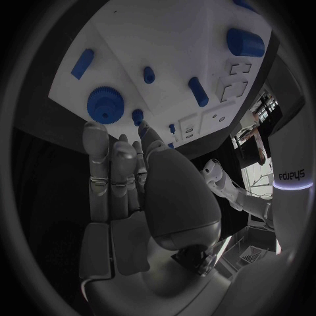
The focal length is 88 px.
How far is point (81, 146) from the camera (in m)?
0.195
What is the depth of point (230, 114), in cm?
22.0
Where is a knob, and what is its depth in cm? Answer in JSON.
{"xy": [105, 106], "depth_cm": 10.5}
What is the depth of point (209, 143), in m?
0.444
